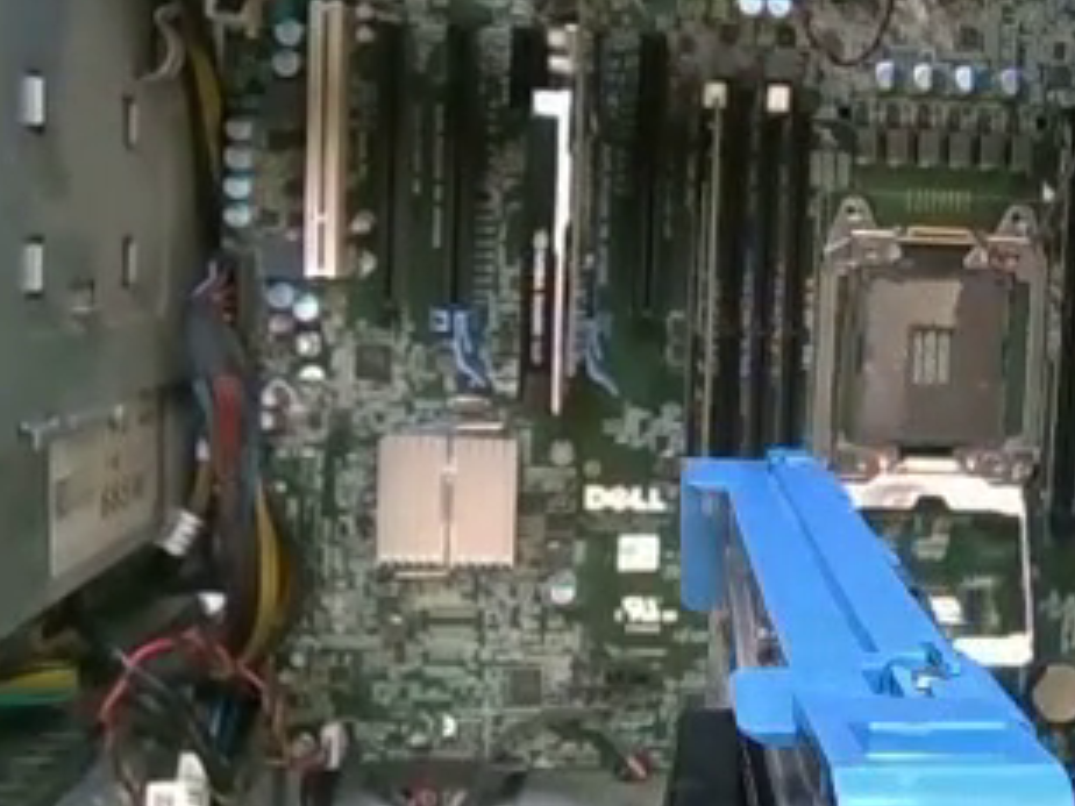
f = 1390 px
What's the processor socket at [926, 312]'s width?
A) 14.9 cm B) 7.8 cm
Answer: B
